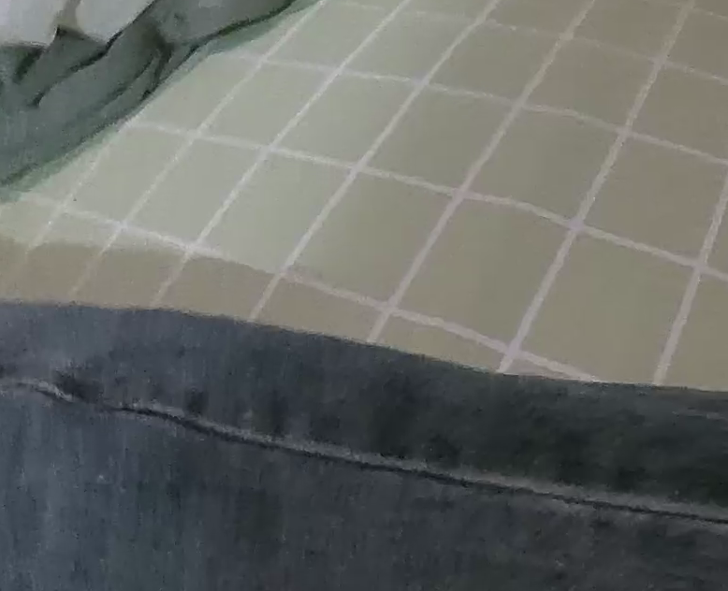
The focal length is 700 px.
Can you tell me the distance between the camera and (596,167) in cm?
21.0

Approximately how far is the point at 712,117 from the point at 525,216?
8.1cm

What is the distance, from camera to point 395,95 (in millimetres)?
250

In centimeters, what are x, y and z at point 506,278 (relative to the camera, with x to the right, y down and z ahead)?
(4.0, -0.5, 19.4)

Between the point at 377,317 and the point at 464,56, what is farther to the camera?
the point at 464,56

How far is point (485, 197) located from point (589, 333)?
0.189ft

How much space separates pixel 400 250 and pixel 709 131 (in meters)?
0.113

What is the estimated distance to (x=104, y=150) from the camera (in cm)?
27.7

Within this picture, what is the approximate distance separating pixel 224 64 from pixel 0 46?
0.324ft

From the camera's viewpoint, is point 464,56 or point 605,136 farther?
point 464,56

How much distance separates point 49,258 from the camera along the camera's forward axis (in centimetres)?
24.9

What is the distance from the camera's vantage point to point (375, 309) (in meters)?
0.198

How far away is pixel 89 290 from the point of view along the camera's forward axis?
0.764ft

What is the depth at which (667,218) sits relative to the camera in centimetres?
19.4

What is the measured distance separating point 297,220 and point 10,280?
120 millimetres

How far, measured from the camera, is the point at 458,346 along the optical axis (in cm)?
18.6

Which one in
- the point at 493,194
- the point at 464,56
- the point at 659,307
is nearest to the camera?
the point at 659,307

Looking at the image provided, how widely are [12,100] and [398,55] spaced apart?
0.166 meters

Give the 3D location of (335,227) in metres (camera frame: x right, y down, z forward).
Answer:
(-0.009, -0.021, 0.219)

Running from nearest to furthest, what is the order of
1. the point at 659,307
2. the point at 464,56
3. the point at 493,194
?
the point at 659,307 < the point at 493,194 < the point at 464,56

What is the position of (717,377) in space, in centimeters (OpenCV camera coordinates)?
(9.1, 1.9, 16.2)

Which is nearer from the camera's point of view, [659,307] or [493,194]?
[659,307]

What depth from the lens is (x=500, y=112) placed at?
0.766 ft
